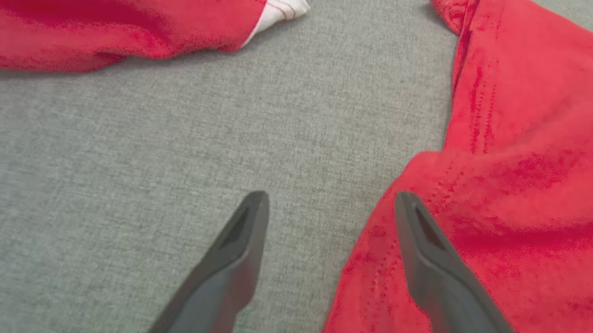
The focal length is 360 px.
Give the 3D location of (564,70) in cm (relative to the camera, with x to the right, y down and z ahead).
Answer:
(14.2, -5.2, 17.7)

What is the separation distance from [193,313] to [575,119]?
17.6 centimetres

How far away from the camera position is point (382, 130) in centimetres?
15.5

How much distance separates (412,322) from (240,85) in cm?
12.1

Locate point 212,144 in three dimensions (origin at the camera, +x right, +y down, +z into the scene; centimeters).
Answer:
(-3.4, -0.9, 14.6)

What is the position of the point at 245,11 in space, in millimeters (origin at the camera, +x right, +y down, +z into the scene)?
(-23, -71, 167)

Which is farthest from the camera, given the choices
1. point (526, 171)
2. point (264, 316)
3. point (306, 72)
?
point (306, 72)

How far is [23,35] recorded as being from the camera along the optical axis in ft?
0.516

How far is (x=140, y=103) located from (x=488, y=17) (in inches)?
7.28

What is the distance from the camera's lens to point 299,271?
0.121 meters

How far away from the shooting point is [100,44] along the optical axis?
0.157 metres

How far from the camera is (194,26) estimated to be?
15.9cm

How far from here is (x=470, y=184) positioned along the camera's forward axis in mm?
131

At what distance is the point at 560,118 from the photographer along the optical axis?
15.2cm

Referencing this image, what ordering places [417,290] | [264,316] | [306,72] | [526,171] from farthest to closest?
[306,72]
[526,171]
[264,316]
[417,290]

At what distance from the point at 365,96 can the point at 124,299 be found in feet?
0.415

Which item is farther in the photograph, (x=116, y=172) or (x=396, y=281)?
(x=116, y=172)

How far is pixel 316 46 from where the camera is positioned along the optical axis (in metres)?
0.182

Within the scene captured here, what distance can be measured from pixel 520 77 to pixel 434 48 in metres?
0.046

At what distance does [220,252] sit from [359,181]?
74 millimetres

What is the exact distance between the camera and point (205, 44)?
16.4cm

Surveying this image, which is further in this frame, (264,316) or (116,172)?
(116,172)

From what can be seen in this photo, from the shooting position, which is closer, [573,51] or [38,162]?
[38,162]
